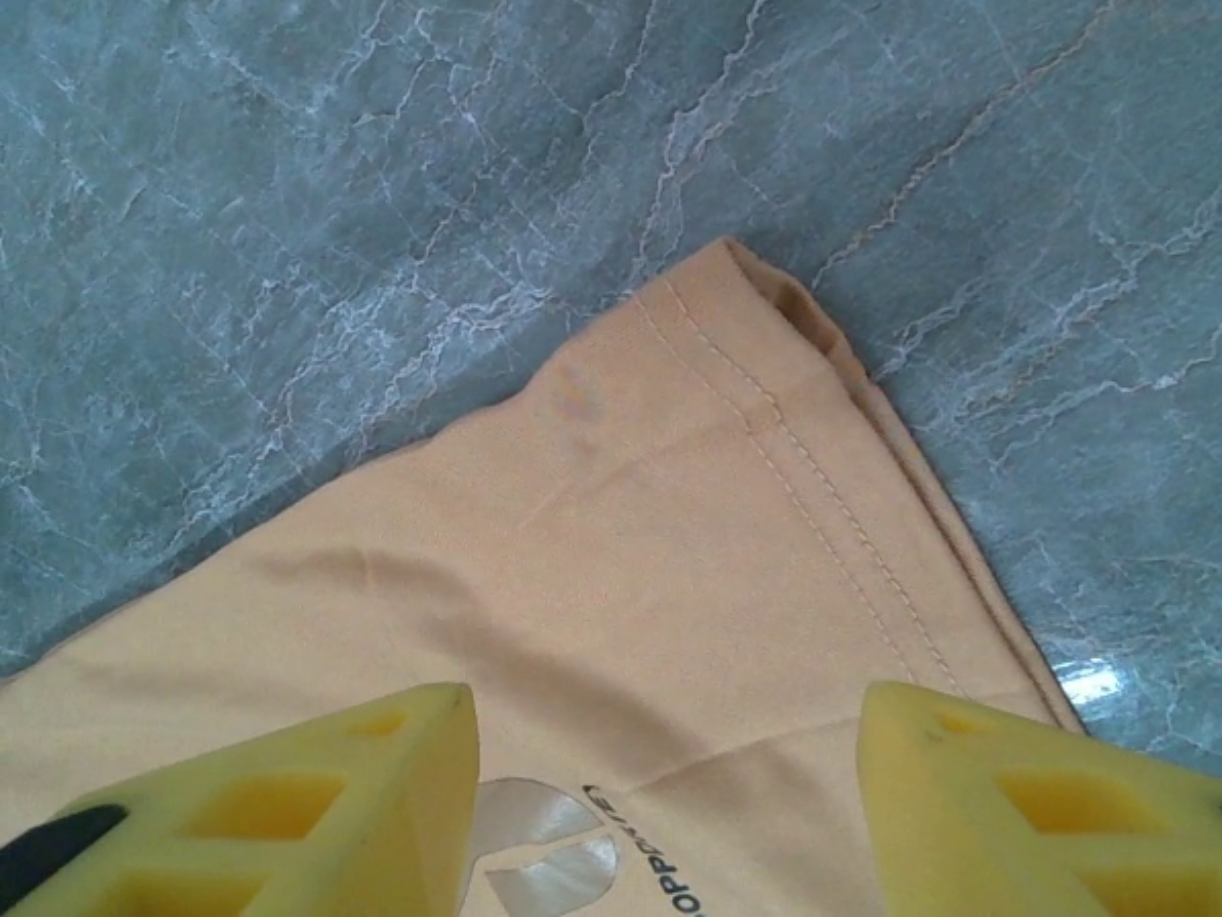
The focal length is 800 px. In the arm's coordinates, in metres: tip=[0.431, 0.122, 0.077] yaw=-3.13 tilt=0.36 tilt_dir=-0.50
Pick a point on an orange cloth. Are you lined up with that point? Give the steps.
Orange cloth: at (667, 556)
Going straight down, the gripper lands at: (766, 529)
Gap right in the picture ≈ -0.019 m
Gap up in the picture ≈ -0.008 m
Picture right, in the arm's axes = (cos(yaw), sin(yaw)) = (cos(-3.13), sin(-3.13)) = (-1.000, -0.012)
Picture up, in the arm's axes = (-sin(yaw), cos(yaw)) = (0.012, -1.000)
Move = gap right × picture right + gap up × picture up = -0.019 × (-1.000, -0.012) + (-0.008) × (0.012, -1.000) = (0.019, 0.008) m
New position = tip + move = (0.431, 0.122) + (0.019, 0.008) = (0.450, 0.130) m
Length of the move = √(0.019² + 0.008²) = 0.021 m
Lined up (within 0.02 m)? 0.021 ≥ 0.02, so no
